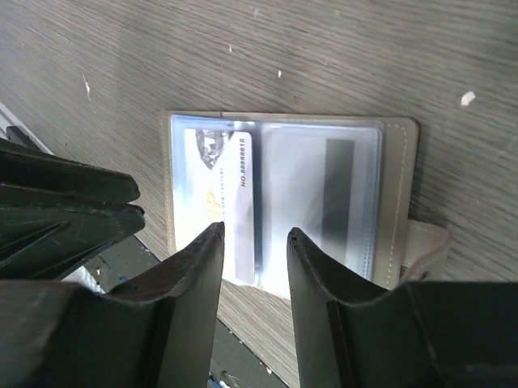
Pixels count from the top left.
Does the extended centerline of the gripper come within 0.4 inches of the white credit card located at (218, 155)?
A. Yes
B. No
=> B. No
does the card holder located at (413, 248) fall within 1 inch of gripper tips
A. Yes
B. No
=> B. No
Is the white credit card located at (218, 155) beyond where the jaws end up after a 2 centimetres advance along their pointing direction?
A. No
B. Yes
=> B. Yes
